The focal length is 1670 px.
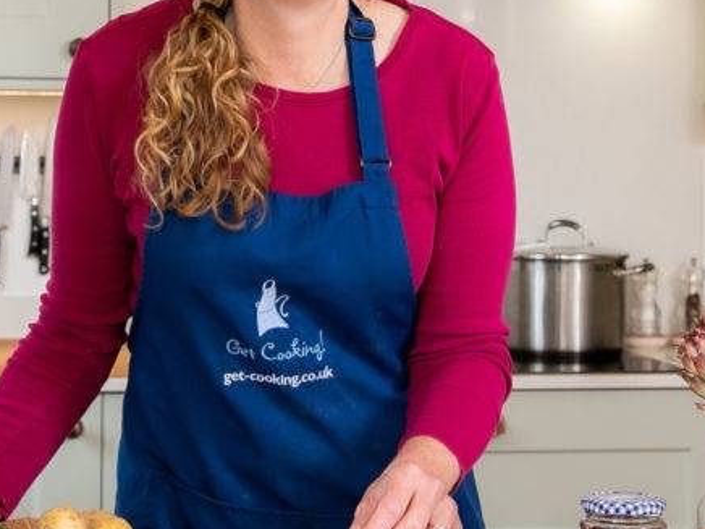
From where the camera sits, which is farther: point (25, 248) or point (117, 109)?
point (25, 248)

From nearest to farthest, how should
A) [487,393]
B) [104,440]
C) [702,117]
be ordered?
[487,393] < [104,440] < [702,117]

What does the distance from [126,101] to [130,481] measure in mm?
460

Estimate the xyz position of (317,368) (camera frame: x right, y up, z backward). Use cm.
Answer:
(-4, -11, -185)

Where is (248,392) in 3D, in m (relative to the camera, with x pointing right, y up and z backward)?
(-0.12, -0.14, -1.85)

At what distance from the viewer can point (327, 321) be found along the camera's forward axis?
6.07 feet

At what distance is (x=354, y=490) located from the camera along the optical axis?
190 cm

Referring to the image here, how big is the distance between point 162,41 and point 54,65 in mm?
1455

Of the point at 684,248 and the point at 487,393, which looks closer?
the point at 487,393

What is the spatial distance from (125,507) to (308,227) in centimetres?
42

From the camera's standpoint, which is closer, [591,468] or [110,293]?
[110,293]

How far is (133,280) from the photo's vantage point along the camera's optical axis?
1.91 m

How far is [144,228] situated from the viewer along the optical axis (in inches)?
72.6

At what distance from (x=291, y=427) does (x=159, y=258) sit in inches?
9.4

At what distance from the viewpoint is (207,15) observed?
1.83 meters

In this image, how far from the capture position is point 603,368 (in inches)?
132

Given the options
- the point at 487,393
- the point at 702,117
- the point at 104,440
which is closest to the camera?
the point at 487,393

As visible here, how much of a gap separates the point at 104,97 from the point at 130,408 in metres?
0.38

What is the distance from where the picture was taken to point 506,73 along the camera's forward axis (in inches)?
148

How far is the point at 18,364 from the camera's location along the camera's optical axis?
5.90ft

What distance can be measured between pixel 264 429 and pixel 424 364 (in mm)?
191

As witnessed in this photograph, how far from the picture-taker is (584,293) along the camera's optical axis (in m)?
3.40

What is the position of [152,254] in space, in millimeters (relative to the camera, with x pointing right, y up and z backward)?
(-221, 11, -1845)
